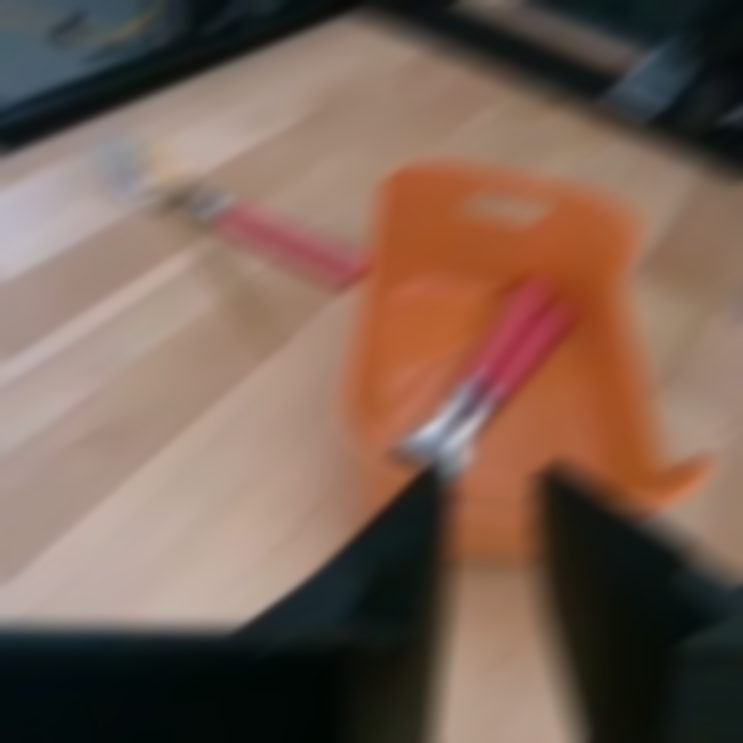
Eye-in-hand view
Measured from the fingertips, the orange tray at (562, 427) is 26 cm away.
